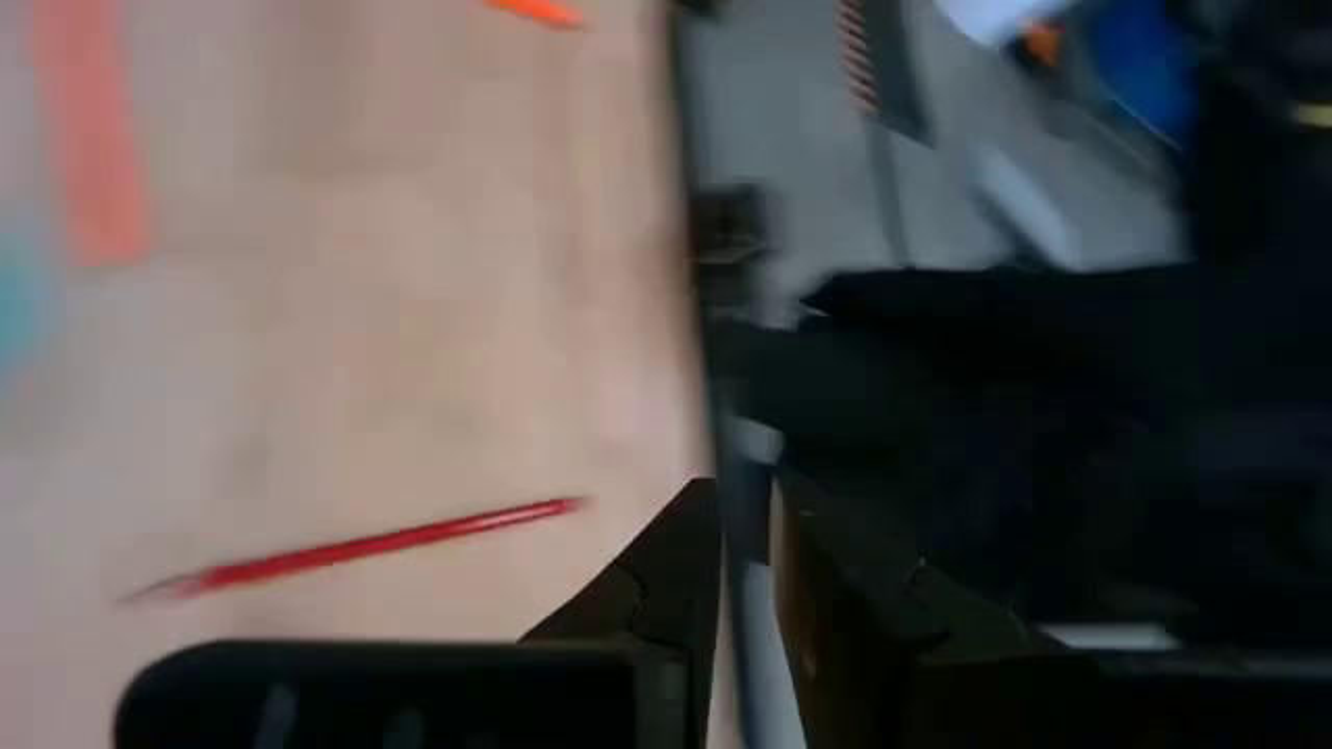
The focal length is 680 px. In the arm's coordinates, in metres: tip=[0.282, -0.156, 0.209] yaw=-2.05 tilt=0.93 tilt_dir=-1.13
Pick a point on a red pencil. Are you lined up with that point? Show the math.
Red pencil: at (242, 573)
Going straight down, the gripper lands at: (351, 571)
Gap right in the image ~ -0.039 m
Gap up in the image ~ -0.002 m
Image right, in the arm's axes = (cos(yaw), sin(yaw)) = (cos(-2.05), sin(-2.05)) = (-0.461, -0.887)
Image up, in the arm's axes = (-sin(yaw), cos(yaw)) = (0.887, -0.461)
Move = gap right * image right + gap up * image up = -0.039 * (-0.461, -0.887) + (-0.002) * (0.887, -0.461) = (0.016, 0.036) m
New position = tip + move = (0.282, -0.156) + (0.016, 0.036) = (0.298, -0.120) m
Length of the move = sqrt(0.016**2 + 0.036**2) = 0.039 m
Lined up (within 0.02 m)? 0.039 >= 0.02, so no
